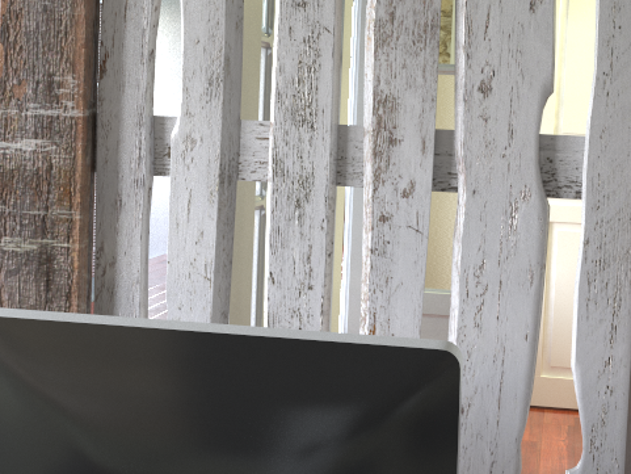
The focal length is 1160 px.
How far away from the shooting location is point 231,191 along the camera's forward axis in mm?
2289

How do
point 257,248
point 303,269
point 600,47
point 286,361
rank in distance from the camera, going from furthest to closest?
point 257,248
point 303,269
point 600,47
point 286,361

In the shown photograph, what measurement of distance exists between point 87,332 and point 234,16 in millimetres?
1241

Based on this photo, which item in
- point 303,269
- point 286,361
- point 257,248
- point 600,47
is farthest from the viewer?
point 257,248

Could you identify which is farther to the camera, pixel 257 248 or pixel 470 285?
pixel 257 248

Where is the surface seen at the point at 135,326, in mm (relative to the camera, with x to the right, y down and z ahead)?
(-168, 83, 1110)

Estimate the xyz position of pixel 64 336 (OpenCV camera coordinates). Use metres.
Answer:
(-0.24, 0.09, 1.12)

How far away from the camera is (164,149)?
91.1 inches

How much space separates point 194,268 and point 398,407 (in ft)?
4.22

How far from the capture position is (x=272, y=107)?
2250 millimetres

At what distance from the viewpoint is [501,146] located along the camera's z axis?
2.15 m

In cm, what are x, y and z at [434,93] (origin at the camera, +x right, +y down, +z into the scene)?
(23, -27, 217)

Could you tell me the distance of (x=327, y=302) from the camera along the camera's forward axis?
2.27 meters

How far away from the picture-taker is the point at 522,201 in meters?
2.16

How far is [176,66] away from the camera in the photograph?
11071 mm

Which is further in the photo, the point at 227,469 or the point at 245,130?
the point at 245,130

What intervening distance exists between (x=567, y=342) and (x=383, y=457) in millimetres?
4699

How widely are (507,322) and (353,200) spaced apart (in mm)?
2344

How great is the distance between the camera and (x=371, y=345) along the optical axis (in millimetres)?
1061

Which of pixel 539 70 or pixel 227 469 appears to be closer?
pixel 227 469

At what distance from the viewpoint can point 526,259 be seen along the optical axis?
85.3 inches

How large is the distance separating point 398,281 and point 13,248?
0.76 meters

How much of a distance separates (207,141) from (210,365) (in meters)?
1.23
